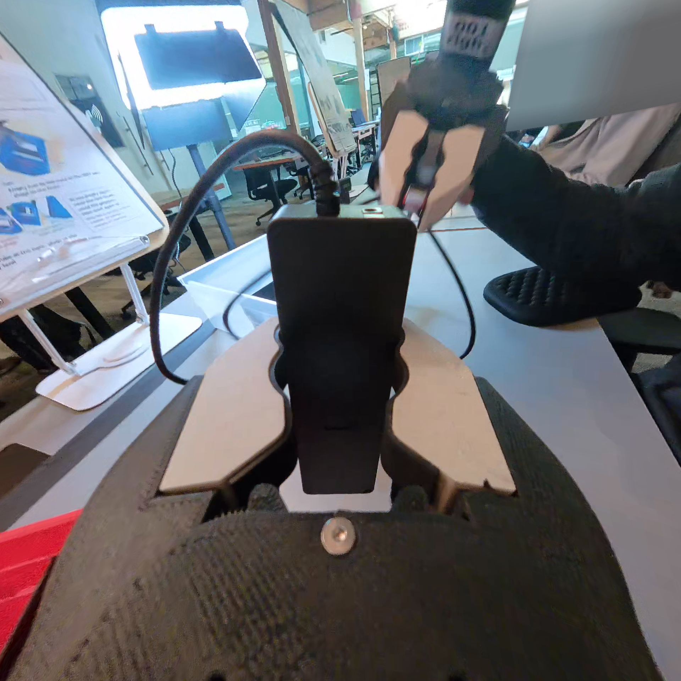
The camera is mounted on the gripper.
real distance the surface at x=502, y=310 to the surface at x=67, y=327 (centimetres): 229.8
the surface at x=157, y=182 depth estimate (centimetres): 467.6
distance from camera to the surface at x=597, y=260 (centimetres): 36.4
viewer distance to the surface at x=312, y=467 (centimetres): 15.3
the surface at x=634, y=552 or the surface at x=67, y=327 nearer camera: surface at x=634, y=552
